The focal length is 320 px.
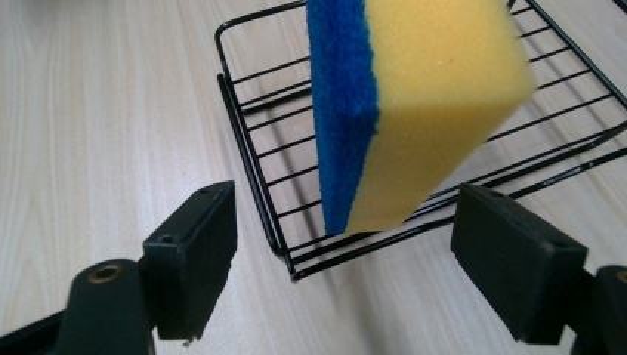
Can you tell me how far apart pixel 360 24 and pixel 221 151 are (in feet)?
0.56

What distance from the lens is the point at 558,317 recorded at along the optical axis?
2.64 inches

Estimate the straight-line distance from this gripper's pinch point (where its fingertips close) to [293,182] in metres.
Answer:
0.09

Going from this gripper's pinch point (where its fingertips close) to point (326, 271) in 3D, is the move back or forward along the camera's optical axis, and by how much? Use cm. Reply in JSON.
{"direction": "forward", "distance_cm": 6.8}

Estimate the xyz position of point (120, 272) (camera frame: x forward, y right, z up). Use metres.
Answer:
(0.064, -0.039, -0.019)

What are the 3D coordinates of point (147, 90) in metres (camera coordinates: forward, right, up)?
(0.240, -0.125, 0.065)

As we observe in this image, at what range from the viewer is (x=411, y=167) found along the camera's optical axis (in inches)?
3.07

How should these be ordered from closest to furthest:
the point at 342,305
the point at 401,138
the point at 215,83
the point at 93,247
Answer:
1. the point at 401,138
2. the point at 342,305
3. the point at 93,247
4. the point at 215,83

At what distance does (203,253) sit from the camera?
75 mm

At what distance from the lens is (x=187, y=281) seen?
68 mm

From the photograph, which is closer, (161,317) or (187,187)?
(161,317)

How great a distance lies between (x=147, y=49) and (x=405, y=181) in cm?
25.4

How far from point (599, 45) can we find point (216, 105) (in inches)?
10.75

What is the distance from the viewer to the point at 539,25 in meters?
0.23

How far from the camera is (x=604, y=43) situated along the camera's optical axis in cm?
22.4

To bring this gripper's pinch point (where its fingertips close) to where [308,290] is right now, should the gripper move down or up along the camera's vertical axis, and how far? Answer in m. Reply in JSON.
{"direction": "down", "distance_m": 0.056}

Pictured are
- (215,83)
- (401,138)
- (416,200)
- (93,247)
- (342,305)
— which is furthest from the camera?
(215,83)

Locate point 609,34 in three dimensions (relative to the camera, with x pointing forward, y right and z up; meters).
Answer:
(0.227, 0.210, 0.101)

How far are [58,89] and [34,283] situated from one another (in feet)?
0.48

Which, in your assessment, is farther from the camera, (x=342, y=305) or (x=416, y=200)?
(x=342, y=305)

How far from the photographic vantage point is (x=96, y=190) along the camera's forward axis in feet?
0.69

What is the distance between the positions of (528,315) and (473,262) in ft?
0.07

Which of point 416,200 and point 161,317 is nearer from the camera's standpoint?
point 161,317

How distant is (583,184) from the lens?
7.41 inches

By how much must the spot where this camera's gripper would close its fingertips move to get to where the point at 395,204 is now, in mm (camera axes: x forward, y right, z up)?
(-4, 19, -3)

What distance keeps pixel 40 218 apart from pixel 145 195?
0.07 metres

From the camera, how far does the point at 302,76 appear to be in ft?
0.76
